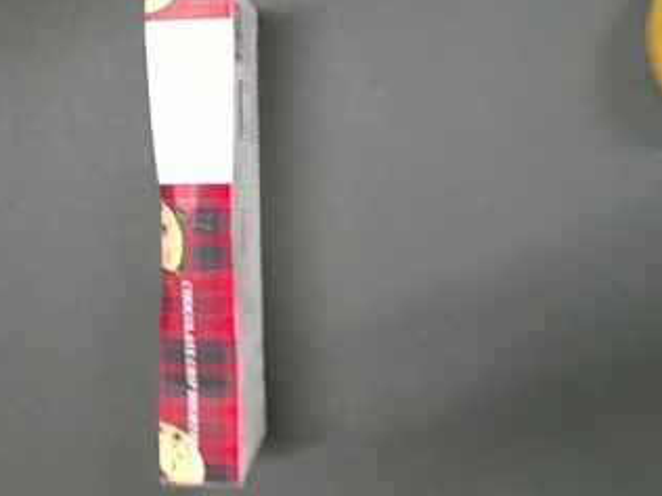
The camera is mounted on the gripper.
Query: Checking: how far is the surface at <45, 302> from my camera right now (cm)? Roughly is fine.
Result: 47 centimeters
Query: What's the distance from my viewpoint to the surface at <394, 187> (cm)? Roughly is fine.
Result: 45 centimeters
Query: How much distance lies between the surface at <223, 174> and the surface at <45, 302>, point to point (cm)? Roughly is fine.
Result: 17 centimeters
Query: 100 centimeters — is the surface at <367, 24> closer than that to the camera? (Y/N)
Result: Y
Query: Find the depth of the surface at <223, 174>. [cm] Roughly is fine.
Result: 37 centimeters
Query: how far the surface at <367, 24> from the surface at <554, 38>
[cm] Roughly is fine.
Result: 10 centimeters
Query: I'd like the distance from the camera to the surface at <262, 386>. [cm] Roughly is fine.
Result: 46 centimeters
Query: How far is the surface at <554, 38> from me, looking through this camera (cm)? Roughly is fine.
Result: 43 centimeters
